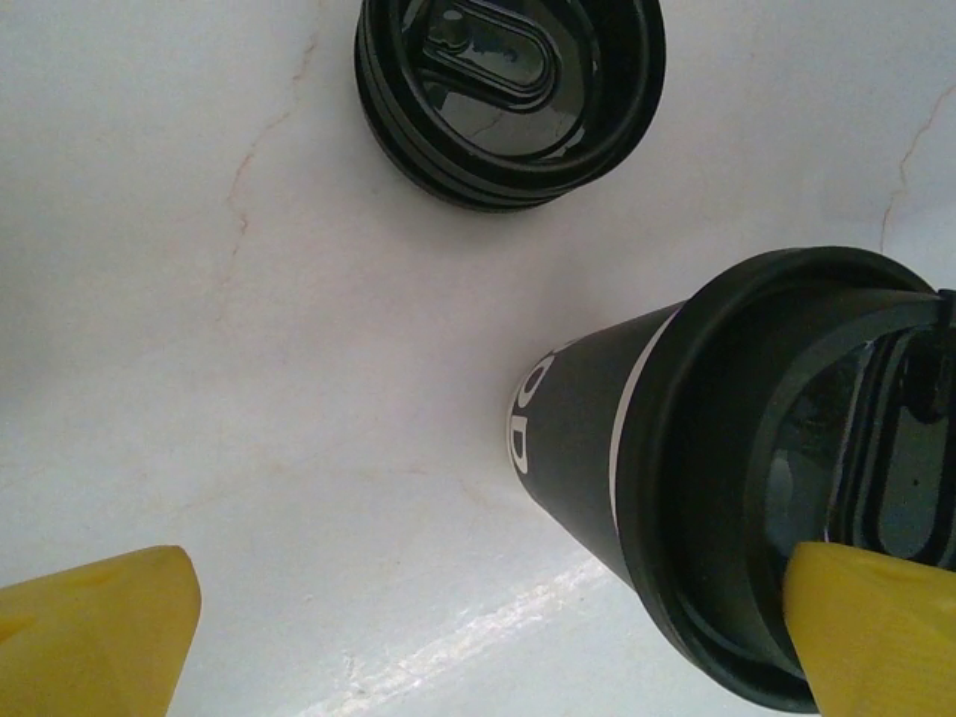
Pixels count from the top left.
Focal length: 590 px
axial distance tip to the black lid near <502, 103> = 12.7 cm.
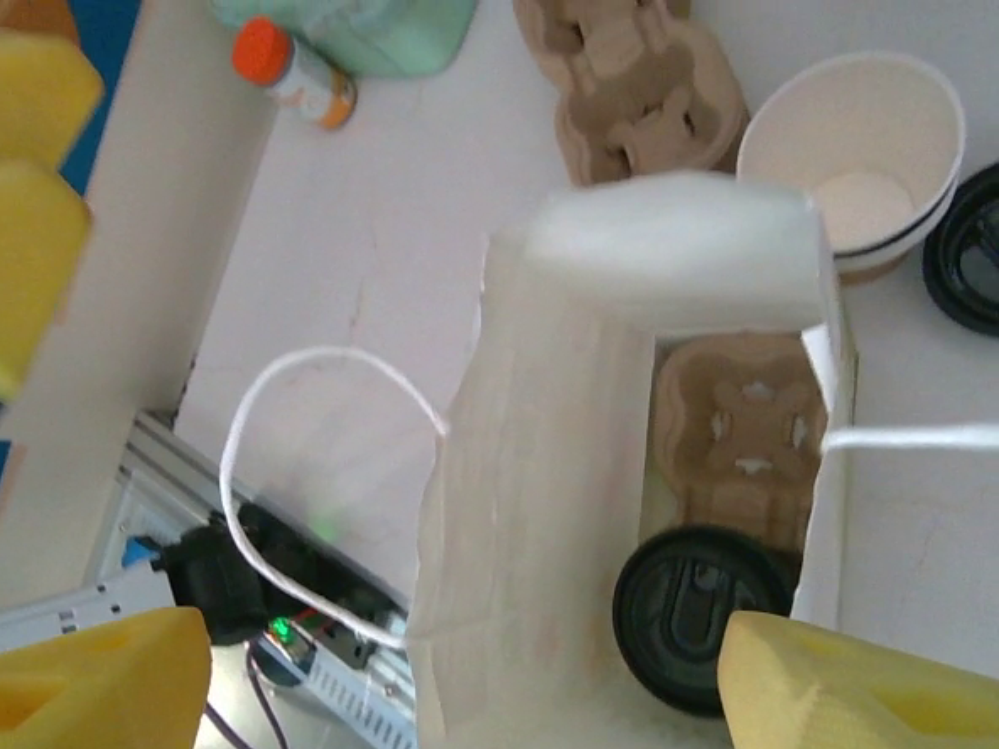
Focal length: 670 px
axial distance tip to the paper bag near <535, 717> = 14.1 cm.
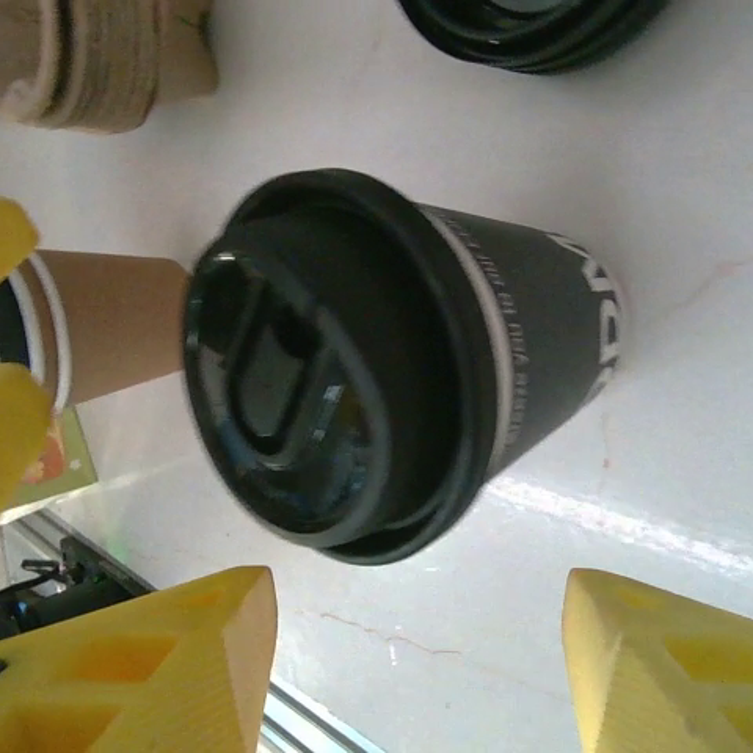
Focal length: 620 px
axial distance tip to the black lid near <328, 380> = 3.5 cm.
